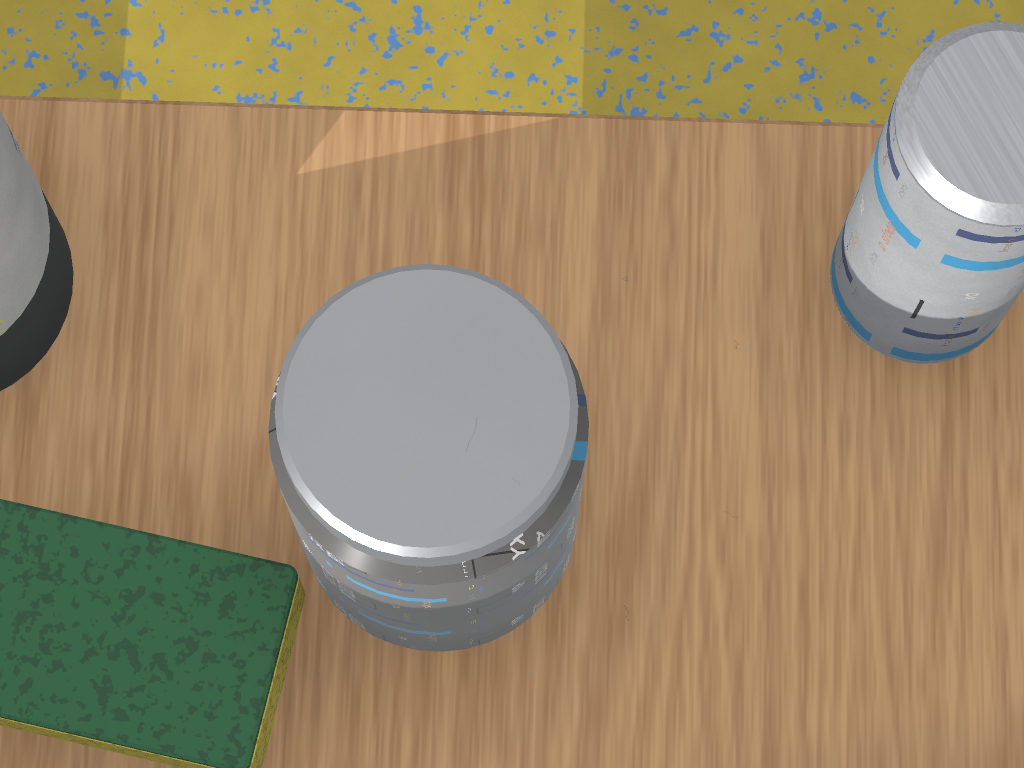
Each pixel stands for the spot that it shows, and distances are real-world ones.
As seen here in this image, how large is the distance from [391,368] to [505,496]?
0.135ft

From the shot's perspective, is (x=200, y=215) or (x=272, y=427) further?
(x=200, y=215)

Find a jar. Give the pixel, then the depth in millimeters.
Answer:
[431, 454], 590 millimeters

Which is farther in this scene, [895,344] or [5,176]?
[895,344]

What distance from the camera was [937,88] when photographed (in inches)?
23.98

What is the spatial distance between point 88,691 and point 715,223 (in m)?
0.228

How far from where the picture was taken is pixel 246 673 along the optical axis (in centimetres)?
67.3

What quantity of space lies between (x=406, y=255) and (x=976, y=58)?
197 mm

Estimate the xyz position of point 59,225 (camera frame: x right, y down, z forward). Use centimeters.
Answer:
(-13.1, -4.6, 72.7)

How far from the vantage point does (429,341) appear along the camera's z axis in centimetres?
59.7

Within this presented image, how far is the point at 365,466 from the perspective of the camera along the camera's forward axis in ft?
1.931

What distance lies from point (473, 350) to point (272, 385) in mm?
145

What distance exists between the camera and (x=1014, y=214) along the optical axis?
603 millimetres

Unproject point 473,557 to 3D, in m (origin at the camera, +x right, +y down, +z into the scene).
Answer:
(-0.009, 0.041, 0.594)

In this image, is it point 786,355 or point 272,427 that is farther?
point 786,355

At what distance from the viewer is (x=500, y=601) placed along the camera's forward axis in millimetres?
648

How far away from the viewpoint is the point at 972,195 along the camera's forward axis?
0.602 meters

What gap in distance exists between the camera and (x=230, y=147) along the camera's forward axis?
29.40 inches
